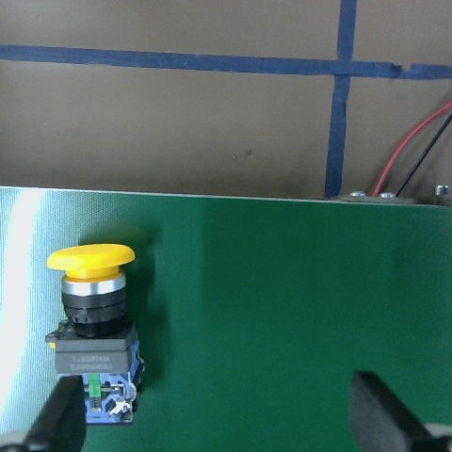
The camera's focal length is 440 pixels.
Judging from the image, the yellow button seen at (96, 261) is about 1.5 inches long.
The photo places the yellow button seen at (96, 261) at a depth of 7.8 inches.
